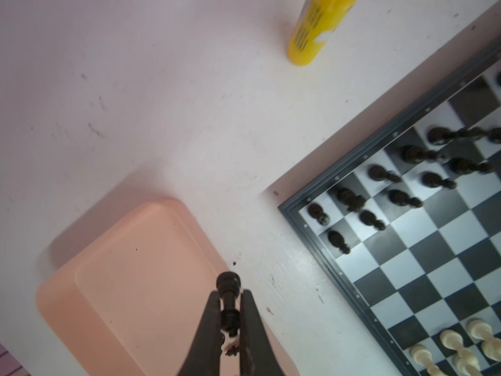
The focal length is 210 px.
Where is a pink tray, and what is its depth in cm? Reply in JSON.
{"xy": [133, 294], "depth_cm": 24.8}
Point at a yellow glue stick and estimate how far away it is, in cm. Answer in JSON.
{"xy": [312, 29], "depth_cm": 13.1}
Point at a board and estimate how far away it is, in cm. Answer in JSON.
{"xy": [451, 209], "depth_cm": 17.5}
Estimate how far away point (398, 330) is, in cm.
20.0
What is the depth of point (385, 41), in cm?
17.8
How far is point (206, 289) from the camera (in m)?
0.23
